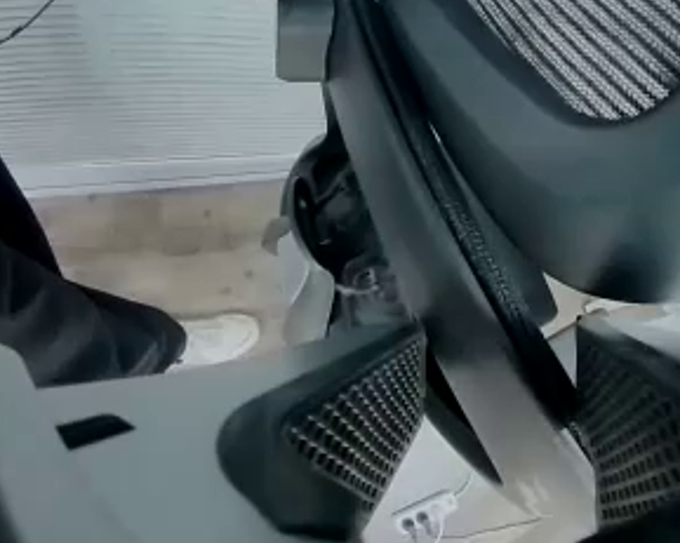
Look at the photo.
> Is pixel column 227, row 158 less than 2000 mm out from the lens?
Yes.
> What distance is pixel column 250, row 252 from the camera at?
1107 mm.
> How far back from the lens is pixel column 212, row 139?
1016 mm.
